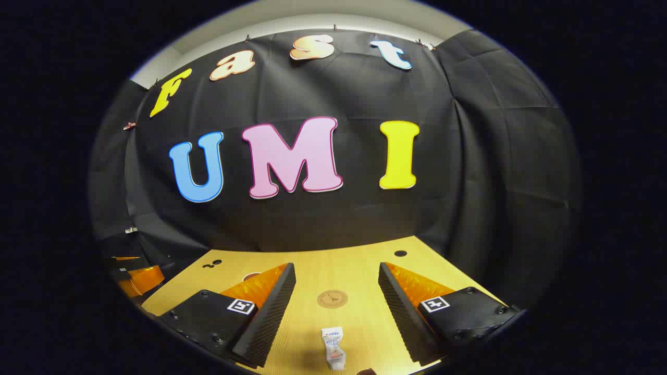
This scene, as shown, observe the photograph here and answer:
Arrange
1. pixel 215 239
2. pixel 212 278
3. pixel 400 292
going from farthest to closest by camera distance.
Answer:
pixel 215 239 > pixel 212 278 > pixel 400 292

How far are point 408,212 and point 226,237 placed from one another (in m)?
0.889

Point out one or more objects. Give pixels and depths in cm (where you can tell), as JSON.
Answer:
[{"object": "toothpaste", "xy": [333, 348]}, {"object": "coaster", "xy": [332, 299], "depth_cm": 40.6}]

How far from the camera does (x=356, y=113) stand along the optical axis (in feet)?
1.923

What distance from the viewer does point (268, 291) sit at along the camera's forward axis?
89 millimetres

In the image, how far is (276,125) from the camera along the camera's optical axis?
55.0 cm

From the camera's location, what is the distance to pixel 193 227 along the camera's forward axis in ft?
2.056

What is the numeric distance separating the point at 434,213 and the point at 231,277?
3.252 feet

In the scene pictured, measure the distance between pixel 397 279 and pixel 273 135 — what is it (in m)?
0.610

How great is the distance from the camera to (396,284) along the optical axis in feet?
0.318

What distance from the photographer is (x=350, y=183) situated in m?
0.652

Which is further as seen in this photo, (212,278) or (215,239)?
(215,239)

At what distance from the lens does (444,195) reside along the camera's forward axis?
710mm

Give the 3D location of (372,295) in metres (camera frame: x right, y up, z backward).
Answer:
(0.120, -0.351, -0.406)

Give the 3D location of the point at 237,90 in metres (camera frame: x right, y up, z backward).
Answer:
(-0.395, 0.475, -0.478)

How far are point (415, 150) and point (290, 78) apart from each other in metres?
0.626

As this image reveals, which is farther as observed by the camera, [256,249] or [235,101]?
[256,249]

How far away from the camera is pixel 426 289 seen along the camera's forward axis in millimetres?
82
